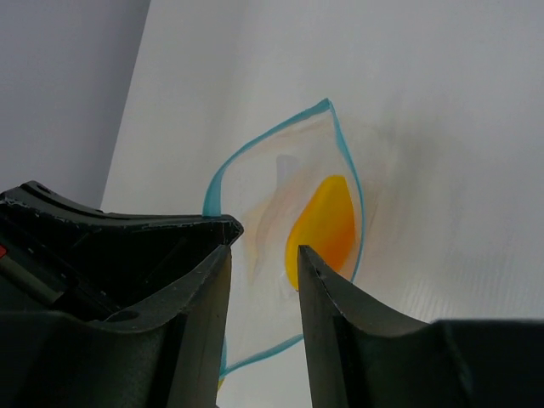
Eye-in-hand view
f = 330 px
Prompt: Determine whether the surface at (216, 17) or the surface at (53, 114) is closer to the camera.
Response: The surface at (216, 17)

Prompt: Determine whether the surface at (234, 33) or the surface at (299, 333) is closer to the camera.
Response: The surface at (299, 333)

Prompt: Determine whether the surface at (58, 154) or the surface at (357, 246) is closer to the camera.
Response: The surface at (357, 246)

Prompt: What distance separates the surface at (157, 78) from the camera?
Response: About 588 mm

Prompt: How far is it from the surface at (357, 246) over to the surface at (53, 114)?
Response: About 608 mm

Prompt: What's the straight distance from the surface at (216, 17) over to the surface at (299, 333)?
Response: About 475 mm

